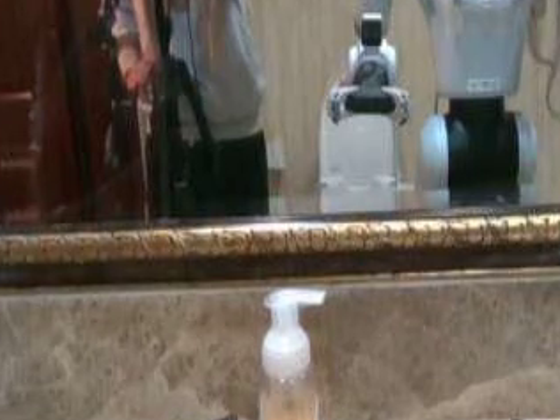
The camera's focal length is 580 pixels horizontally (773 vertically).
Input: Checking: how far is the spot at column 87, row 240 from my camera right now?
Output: 19.3 inches.
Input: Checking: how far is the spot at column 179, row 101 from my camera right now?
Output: 52.0 inches.
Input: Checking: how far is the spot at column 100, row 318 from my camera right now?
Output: 20.0 inches.
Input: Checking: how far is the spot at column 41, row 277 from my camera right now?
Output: 20.0 inches.
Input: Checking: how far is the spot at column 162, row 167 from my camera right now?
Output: 53.6 inches.
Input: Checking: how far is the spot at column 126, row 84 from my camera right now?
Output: 52.8 inches.
